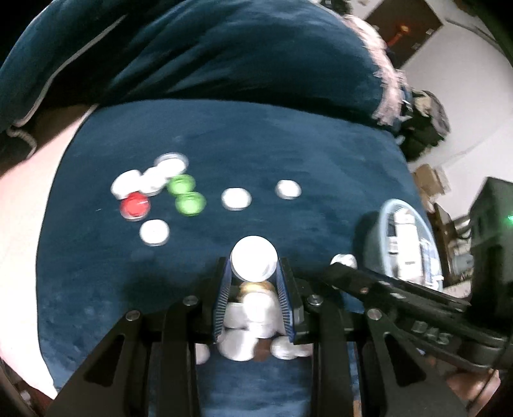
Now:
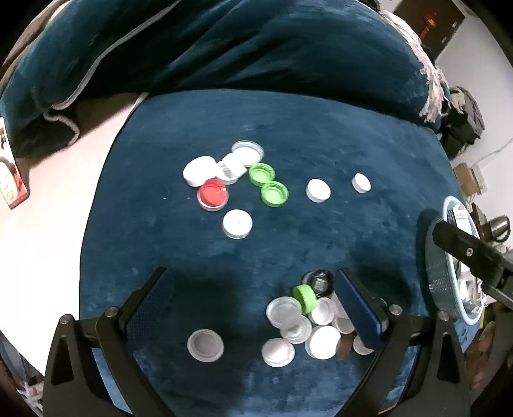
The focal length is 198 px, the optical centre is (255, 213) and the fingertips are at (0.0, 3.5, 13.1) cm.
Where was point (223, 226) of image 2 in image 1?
[143, 235]
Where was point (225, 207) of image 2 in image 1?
[147, 217]
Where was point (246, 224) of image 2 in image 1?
[162, 233]
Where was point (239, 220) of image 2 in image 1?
[154, 230]
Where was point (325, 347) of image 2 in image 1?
[241, 350]
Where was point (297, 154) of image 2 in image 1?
[224, 163]
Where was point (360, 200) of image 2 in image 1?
[287, 207]
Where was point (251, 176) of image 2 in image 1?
[171, 187]
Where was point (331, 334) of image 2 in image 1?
[246, 337]
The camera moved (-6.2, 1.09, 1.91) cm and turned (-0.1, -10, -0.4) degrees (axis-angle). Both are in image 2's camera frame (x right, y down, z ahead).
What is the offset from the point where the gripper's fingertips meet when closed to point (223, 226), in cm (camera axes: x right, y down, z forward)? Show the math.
Same point in image 1: (143, 235)
Lens distortion: too large to triangulate
Estimated depth ≈ 21.3 cm
Right of the camera ≈ -3.6 cm
Down from the camera ≈ 1.4 cm
Offset = (right, down, depth) - fingertips = (-3.6, 1.4, 21.3) - (0.0, 3.5, 13.1) = (-3.6, -2.1, 8.2) cm
Between the fingers? no
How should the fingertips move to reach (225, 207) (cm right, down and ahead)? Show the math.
Same point in image 1: (147, 217)
Lens distortion: too large to triangulate
Estimated depth ≈ 22.8 cm
Right of the camera = (x - centre x) * depth / focal length = (225 - 255) * 22.8 / 198 = -3.5 cm
Down from the camera = (y - centre y) * depth / focal length = (207 - 213) * 22.8 / 198 = -0.7 cm
Offset = (right, down, depth) - fingertips = (-3.5, -0.7, 22.8) - (0.0, 3.5, 13.1) = (-3.5, -4.2, 9.7) cm
Between the fingers? no
